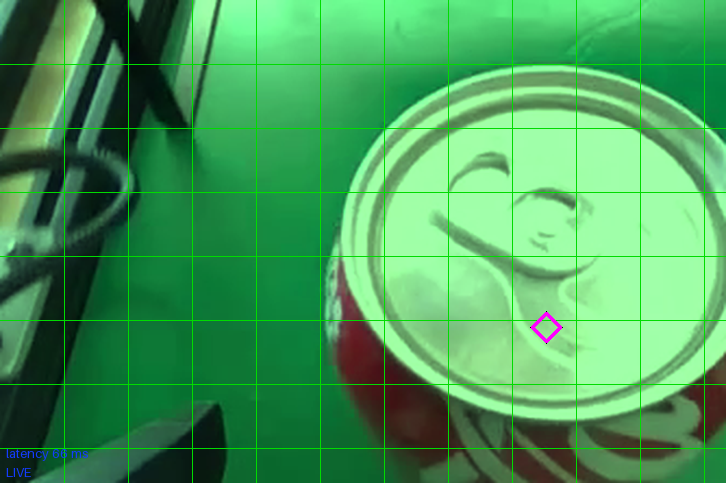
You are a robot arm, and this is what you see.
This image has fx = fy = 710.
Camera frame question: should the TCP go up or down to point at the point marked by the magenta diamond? up
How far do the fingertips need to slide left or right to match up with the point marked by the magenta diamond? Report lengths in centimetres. 0.5 cm right
